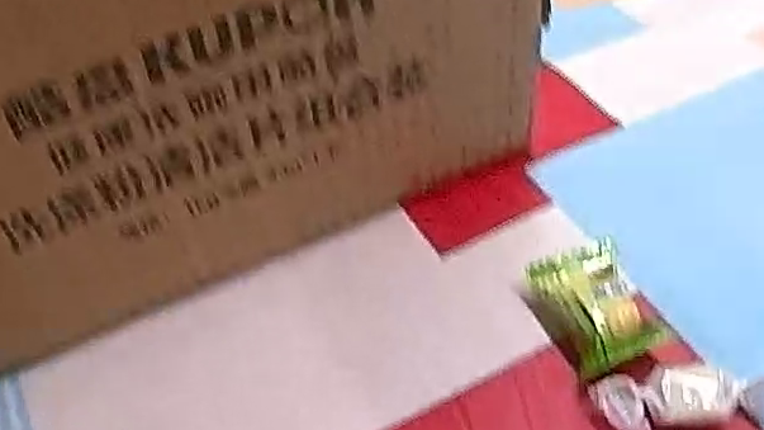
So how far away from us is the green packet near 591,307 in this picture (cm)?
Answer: 22.3 cm.
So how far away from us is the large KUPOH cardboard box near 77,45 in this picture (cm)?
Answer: 17.1 cm.
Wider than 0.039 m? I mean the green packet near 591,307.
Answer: No.
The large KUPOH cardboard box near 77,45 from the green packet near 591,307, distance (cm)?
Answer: 15.7 cm.
